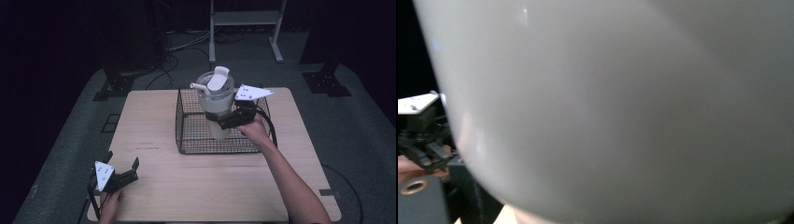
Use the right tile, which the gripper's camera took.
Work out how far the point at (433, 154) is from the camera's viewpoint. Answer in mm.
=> 302 mm.
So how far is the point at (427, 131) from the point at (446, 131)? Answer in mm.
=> 26 mm.
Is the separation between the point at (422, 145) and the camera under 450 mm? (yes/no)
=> Yes.
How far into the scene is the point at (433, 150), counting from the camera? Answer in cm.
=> 30.3 cm.
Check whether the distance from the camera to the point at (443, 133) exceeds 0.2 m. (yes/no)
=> Yes.
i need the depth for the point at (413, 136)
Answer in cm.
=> 31.0 cm.
